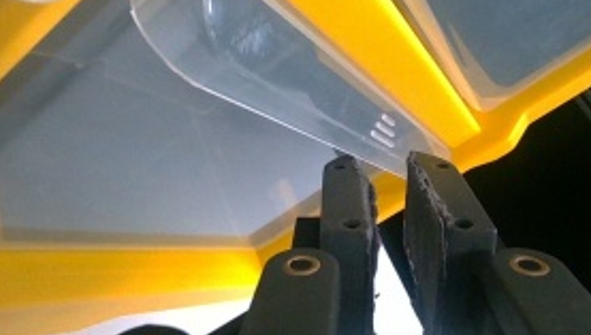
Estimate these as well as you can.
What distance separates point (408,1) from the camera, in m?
0.086
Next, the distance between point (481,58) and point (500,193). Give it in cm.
104.2
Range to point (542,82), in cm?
13.6
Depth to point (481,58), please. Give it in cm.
11.3
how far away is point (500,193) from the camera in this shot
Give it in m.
1.055
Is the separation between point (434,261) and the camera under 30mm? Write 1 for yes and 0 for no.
0
